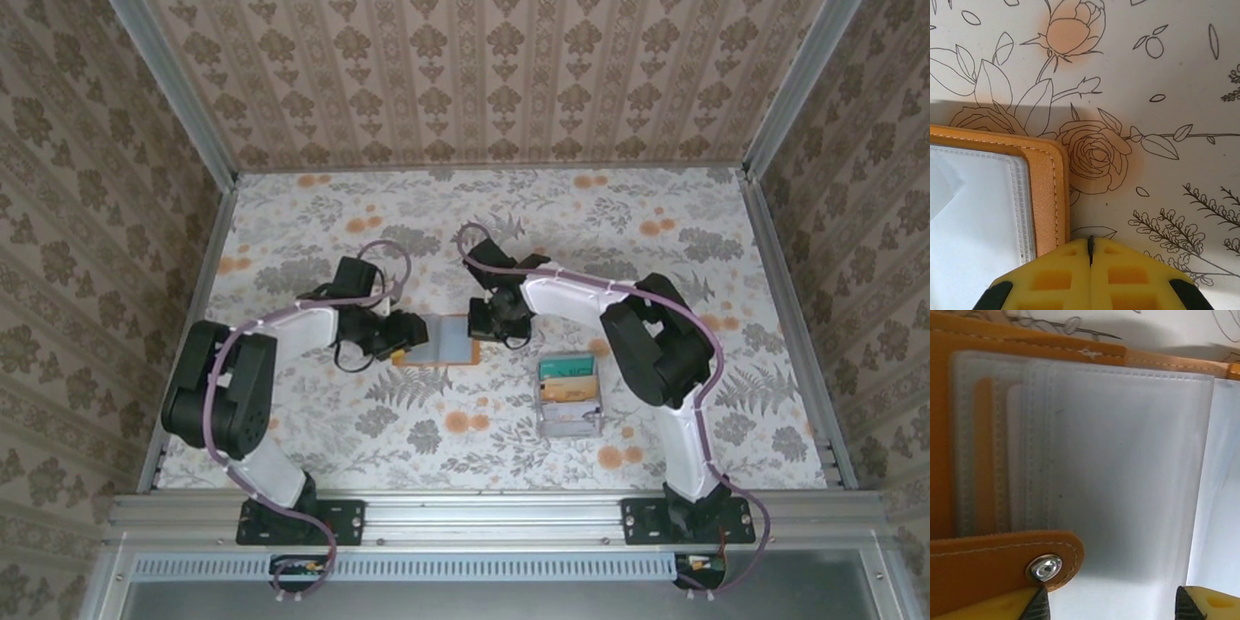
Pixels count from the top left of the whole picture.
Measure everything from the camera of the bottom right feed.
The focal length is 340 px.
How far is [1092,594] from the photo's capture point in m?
0.102

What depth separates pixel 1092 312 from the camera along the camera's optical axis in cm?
9.5

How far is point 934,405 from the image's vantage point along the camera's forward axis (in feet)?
0.241

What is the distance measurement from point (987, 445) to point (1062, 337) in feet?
0.104

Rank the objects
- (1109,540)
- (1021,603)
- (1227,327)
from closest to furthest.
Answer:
1. (1021,603)
2. (1109,540)
3. (1227,327)

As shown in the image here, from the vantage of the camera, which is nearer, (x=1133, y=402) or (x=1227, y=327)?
(x=1133, y=402)

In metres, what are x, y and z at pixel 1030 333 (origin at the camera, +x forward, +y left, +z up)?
(0.080, 0.012, 0.030)

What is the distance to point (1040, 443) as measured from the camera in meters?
0.083

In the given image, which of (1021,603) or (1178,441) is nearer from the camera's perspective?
(1021,603)

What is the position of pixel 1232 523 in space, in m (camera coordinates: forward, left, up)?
(0.135, -0.061, -0.024)

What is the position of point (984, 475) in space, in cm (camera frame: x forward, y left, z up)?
(8.1, 2.3, -0.3)

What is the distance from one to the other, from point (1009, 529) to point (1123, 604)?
0.157 ft

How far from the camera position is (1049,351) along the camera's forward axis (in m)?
0.081

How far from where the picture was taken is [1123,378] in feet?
0.289

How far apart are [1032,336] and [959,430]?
0.027m

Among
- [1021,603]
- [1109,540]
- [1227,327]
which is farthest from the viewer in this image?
[1227,327]

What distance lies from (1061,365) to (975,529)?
44 millimetres

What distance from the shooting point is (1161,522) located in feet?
0.349

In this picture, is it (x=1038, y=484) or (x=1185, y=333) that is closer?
(x=1038, y=484)

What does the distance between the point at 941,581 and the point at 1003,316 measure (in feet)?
0.205

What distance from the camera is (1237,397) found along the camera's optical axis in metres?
0.116

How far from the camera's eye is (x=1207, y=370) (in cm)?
10.6
